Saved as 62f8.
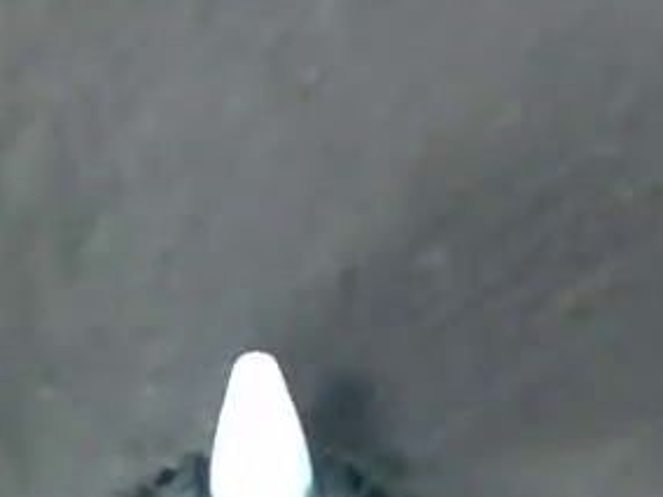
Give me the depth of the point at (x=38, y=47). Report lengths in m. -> 0.119
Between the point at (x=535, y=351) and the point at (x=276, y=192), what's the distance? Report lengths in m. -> 0.037
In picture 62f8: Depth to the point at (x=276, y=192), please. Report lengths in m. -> 0.123
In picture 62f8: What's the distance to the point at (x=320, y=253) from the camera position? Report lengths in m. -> 0.125
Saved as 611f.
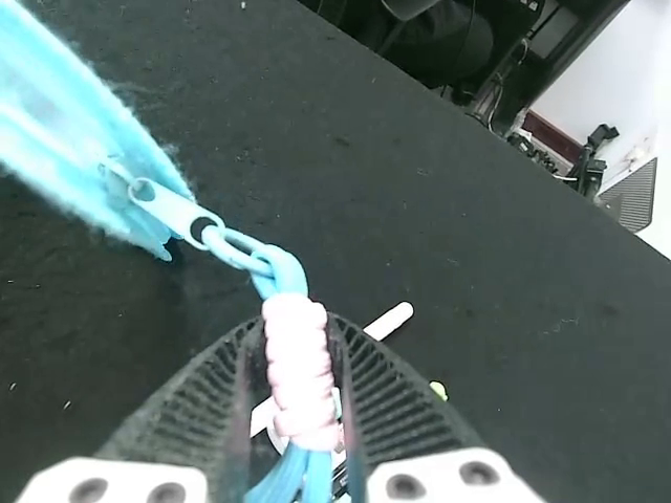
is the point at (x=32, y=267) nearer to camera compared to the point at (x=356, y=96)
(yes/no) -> Yes.
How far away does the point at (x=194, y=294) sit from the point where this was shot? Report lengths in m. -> 0.288
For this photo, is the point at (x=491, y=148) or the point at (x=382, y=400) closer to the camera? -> point at (x=382, y=400)
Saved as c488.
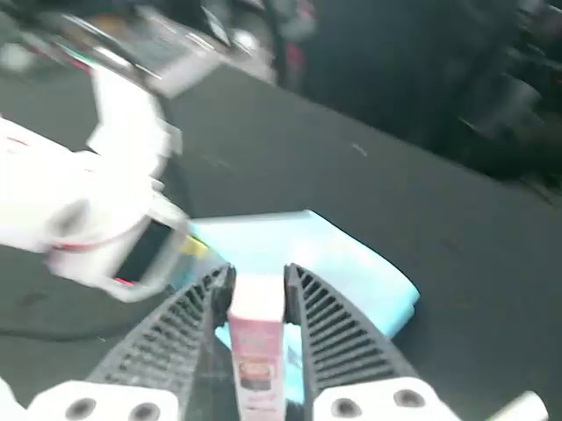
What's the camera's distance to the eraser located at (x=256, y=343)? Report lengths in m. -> 0.123
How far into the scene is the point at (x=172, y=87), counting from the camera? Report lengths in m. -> 0.583
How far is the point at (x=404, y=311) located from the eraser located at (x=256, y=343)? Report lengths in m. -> 0.253
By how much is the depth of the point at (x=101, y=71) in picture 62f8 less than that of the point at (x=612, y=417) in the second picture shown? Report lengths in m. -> 0.223
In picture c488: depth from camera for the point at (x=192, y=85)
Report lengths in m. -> 0.584
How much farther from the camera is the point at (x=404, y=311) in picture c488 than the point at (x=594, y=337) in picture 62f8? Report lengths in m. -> 0.216
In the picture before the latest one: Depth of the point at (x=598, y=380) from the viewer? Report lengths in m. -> 0.353
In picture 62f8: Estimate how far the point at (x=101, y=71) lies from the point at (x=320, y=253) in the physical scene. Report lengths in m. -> 0.032
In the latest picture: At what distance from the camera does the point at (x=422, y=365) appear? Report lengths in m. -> 0.317
